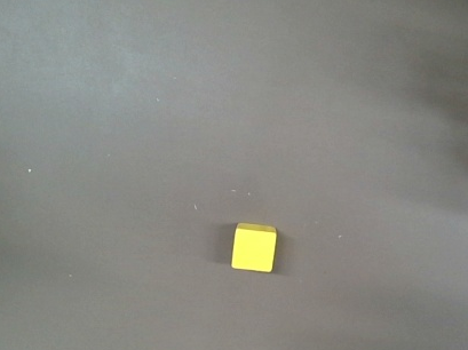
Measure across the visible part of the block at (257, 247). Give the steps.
True size ~ 5.2 cm
Opposite edges: (233, 245), (276, 250)
Size in the image = sqrt((276 - 233)**2 + (250 - 245)**2) = 43 px
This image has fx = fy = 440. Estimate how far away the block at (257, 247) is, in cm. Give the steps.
Distance = focal length * true size / size in the image = 440 * 5.2 / 43 = 53.2 cm
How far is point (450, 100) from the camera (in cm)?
55.7
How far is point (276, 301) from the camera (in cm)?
59.6
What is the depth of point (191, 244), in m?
0.585
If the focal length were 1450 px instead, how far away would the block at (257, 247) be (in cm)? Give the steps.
Distance = focal length * true size / size in the image = 1450 * 5.2 / 43 = 175.3 cm
